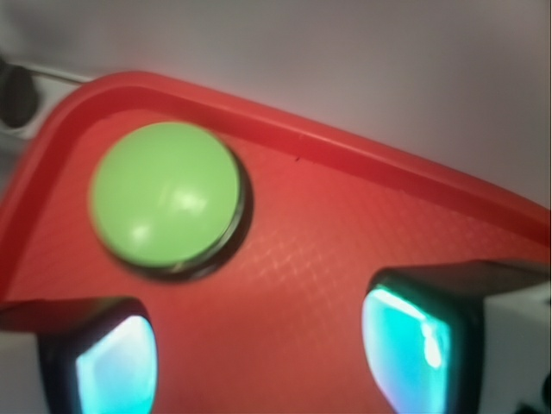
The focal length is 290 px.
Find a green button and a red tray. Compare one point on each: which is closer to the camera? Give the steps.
Green button: pixel (166, 190), depth ≈ 12.9 cm
Red tray: pixel (257, 336), depth ≈ 14.9 cm
Compare the depths: 12.9 < 14.9
Answer: green button
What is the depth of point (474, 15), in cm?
9.2
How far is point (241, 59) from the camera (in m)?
0.145
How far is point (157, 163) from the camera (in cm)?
13.2
